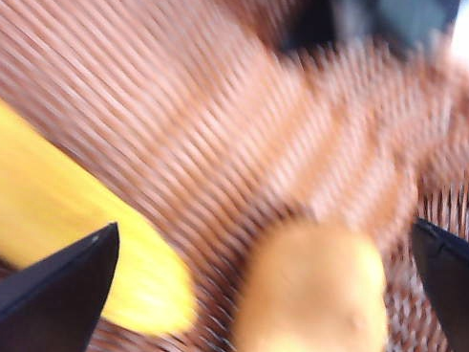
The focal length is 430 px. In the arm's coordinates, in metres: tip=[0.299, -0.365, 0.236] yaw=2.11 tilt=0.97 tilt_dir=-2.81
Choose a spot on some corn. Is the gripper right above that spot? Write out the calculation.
Corn: pixel (39, 225)
Where the gripper would land: (220, 294)
Gap right in the picture ≈ -0.067 m
Gap up in the picture ≈ 0.004 m
Picture right, in the arm's axes = (cos(yaw), sin(yaw)) = (cos(2.11), sin(2.11)) = (-0.513, 0.858)
Picture up, in the arm's axes = (-sin(yaw), cos(yaw)) = (-0.858, -0.513)
Move = gap right × picture right + gap up × picture up = -0.067 × (-0.513, 0.858) + 0.004 × (-0.858, -0.513) = (0.031, -0.060) m
Target = tip + move = (0.299, -0.365) + (0.031, -0.060) = (0.330, -0.425) m
Distance to move = √(0.031² + (-0.060)²) = 0.068 m
Lined up (within 0.02 m)? 0.068 ≥ 0.02, so no
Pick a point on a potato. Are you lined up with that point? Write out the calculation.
Potato: pixel (307, 309)
Where the gripper would land: (220, 294)
Gap right in the picture ≈ 0.032 m
Gap up in the picture ≈ -0.010 m
Picture right, in the arm's axes = (cos(yaw), sin(yaw)) = (cos(2.11), sin(2.11)) = (-0.513, 0.858)
Picture up, in the arm's axes = (-sin(yaw), cos(yaw)) = (-0.858, -0.513)
Move = gap right × picture right + gap up × picture up = 0.032 × (-0.513, 0.858) + (-0.010) × (-0.858, -0.513) = (-0.008, 0.033) m
Target = tip + move = (0.299, -0.365) + (-0.008, 0.033) = (0.291, -0.332) m
Distance to move = √((-0.008)² + 0.033²) = 0.034 m
Lined up (within 0.02 m)? 0.034 ≥ 0.02, so no
